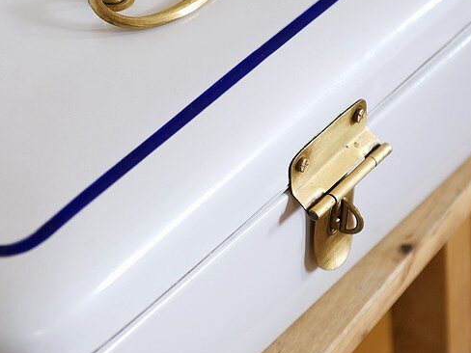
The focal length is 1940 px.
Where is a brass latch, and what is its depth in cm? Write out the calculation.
Position in the image: (335, 182)
Edges: (320, 267), (358, 99)
Apparent size = √((358 - 320)² + (267 - 99)²) = 172 px
Physical size ≈ 8.8 cm
Depth = focal length × physical size / apparent size = 1940 × 8.8 / 172 = 99.3 cm
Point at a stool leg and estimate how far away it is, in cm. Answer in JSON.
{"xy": [436, 343], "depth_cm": 134.0}
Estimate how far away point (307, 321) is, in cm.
107.0
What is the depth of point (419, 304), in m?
1.327
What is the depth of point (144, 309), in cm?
91.0
